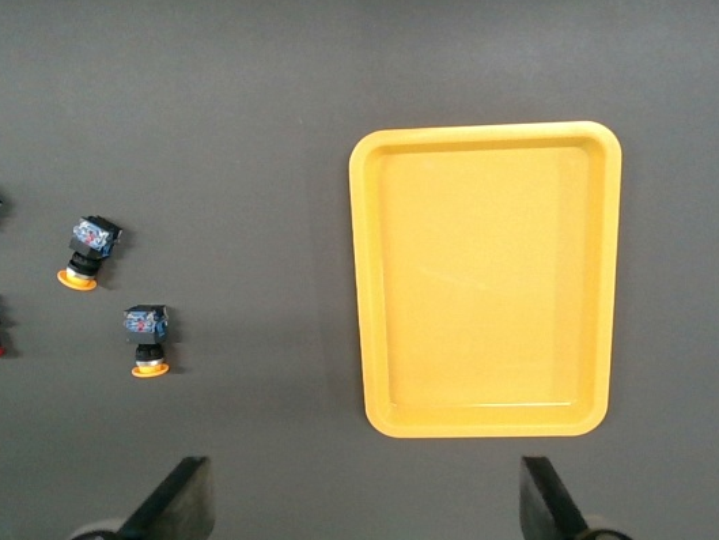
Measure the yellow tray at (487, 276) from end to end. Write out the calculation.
Physical size ≈ 33.4 cm
Edges: (484, 125), (492, 436)
Size in the image = √((492 - 484)² + (436 - 125)²) = 311 px
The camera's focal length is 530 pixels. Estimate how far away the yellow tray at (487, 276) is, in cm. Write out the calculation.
Distance = focal length × physical size / size in the image = 530 × 33.4 / 311 = 56.9 cm
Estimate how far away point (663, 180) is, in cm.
53.4
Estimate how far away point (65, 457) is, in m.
0.672
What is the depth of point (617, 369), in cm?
58.7
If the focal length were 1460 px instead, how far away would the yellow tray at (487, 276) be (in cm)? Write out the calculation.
Distance = focal length × physical size / size in the image = 1460 × 33.4 / 311 = 156.8 cm
